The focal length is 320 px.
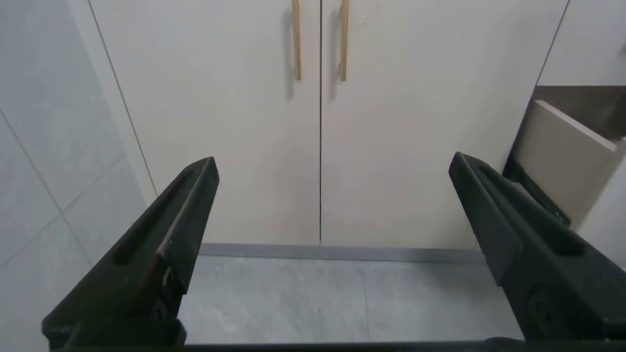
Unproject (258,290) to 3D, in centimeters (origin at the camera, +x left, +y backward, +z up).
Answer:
(15.3, -89.8, -31.5)

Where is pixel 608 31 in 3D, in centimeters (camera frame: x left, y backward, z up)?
(-50.4, -53.9, 25.1)

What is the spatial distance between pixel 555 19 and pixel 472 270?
2.197ft

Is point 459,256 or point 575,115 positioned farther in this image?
point 459,256

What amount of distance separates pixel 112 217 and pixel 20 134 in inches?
10.18

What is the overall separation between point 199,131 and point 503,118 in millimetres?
622

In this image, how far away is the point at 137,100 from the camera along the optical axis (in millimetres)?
644

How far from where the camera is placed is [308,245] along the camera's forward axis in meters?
0.870

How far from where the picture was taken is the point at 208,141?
2.270ft

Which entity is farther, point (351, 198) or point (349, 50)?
point (351, 198)

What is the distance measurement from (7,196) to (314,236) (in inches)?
23.94

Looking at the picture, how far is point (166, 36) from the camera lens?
0.571 metres

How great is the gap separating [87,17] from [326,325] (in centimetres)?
83.9

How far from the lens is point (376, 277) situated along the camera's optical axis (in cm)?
92.3

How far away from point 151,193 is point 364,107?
55.3 centimetres

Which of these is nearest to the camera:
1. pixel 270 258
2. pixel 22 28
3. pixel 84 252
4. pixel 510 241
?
pixel 510 241

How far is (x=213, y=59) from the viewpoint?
59.0cm

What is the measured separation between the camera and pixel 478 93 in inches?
23.75

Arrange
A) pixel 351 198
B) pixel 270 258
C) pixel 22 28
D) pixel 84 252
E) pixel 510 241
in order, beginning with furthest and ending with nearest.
pixel 270 258 > pixel 351 198 > pixel 84 252 > pixel 22 28 > pixel 510 241

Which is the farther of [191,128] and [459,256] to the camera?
[459,256]

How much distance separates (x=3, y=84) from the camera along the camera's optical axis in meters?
0.440

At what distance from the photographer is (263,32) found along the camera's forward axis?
1.833 feet

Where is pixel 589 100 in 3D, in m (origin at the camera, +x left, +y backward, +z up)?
(-0.538, -0.614, 0.154)
